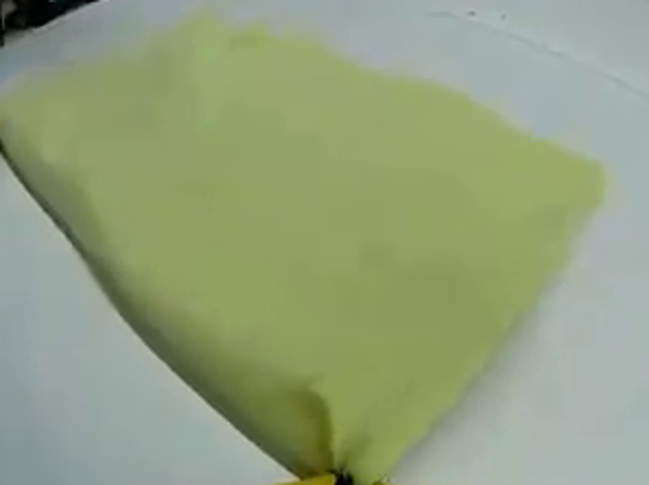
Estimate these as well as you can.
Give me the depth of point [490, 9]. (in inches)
17.0

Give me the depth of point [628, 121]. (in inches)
10.7

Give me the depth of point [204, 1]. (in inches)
18.3

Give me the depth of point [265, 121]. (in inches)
9.7

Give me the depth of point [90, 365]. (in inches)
5.9

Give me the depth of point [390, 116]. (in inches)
9.6

